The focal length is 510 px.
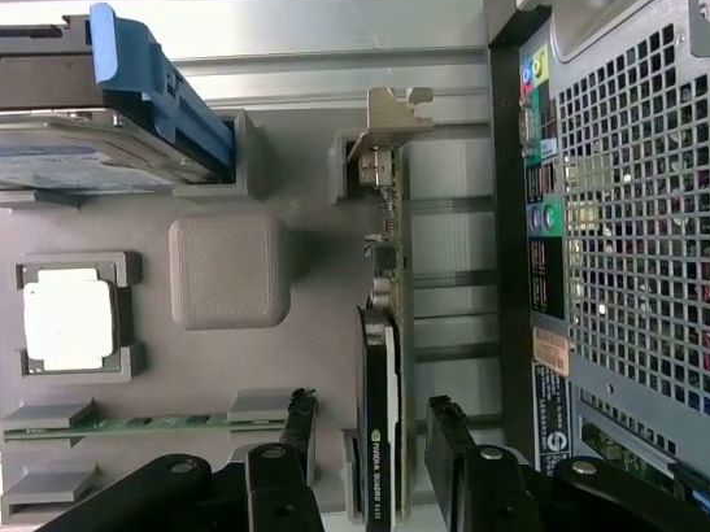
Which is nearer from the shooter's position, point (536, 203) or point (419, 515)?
point (536, 203)

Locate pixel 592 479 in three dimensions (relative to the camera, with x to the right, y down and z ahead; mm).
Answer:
(44, 40, 96)

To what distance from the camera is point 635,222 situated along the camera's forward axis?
16.9 centimetres

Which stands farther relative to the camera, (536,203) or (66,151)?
(536,203)

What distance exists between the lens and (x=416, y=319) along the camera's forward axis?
27.8cm

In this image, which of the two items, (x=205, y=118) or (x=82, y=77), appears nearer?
(x=82, y=77)

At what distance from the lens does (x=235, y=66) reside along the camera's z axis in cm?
26.6

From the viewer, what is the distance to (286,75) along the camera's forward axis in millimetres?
267

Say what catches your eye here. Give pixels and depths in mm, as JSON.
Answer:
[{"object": "gpu", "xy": [380, 370], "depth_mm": 194}]

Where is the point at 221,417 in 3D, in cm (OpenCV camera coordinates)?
(-6.8, 7.7, 25.9)

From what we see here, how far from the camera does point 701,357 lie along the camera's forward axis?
14.1 centimetres

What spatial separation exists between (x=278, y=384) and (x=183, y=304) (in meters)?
0.154

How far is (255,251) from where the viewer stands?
0.413 feet

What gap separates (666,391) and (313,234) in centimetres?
17.0

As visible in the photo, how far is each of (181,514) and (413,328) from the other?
193 millimetres

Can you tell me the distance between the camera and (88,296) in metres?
0.247

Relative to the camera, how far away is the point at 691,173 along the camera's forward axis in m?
0.141

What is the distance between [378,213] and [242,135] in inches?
3.23
